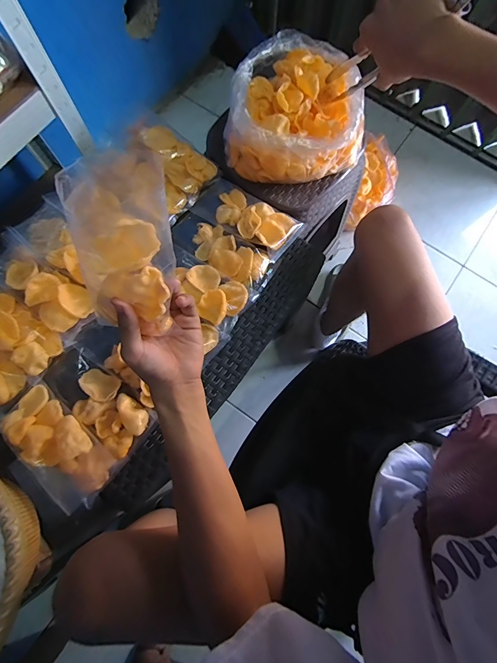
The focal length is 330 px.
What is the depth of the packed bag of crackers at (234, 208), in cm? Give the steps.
Edge pixels: (202, 192), (291, 243)
True size ≈ 18.5 cm
Apparent size = √((291 − 202)² + (243 − 192)²) = 103 px
Distance = focal length × true size ÷ apparent size = 330 × 18.5 ÷ 103 = 59.3 cm
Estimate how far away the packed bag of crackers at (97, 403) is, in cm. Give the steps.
Edge pixels: (57, 358), (142, 434)
True size ≈ 18.0 cm
Apparent size = √((142 − 57)² + (434 − 358)²) = 114 px
Distance = focal length × true size ÷ apparent size = 330 × 18.0 ÷ 114 = 52.1 cm
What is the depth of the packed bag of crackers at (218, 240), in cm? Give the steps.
Edge pixels: (175, 225), (264, 275)
True size ≈ 18.1 cm
Apparent size = √((264 − 175)² + (275 − 225)²) = 102 px
Distance = focal length × true size ÷ apparent size = 330 × 18.1 ÷ 102 = 58.6 cm
